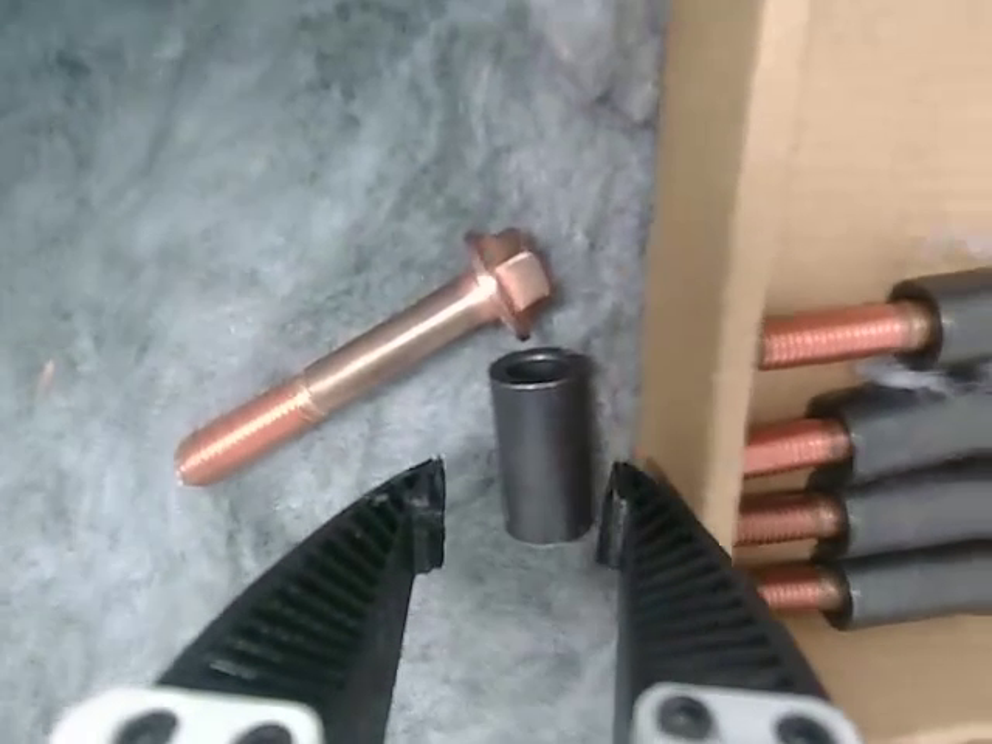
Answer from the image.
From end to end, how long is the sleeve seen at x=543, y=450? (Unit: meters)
0.036 meters end to end.
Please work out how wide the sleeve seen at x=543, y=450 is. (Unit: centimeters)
Roughly 1.8 centimeters.
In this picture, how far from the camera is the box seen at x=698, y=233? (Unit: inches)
I'd estimate 4.0 inches.
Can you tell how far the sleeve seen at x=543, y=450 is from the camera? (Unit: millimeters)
124 millimeters, roughly.
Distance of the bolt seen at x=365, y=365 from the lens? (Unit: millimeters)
The bolt seen at x=365, y=365 sits about 121 millimeters away.
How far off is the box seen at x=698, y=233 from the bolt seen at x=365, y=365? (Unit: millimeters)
Just about 59 millimeters.
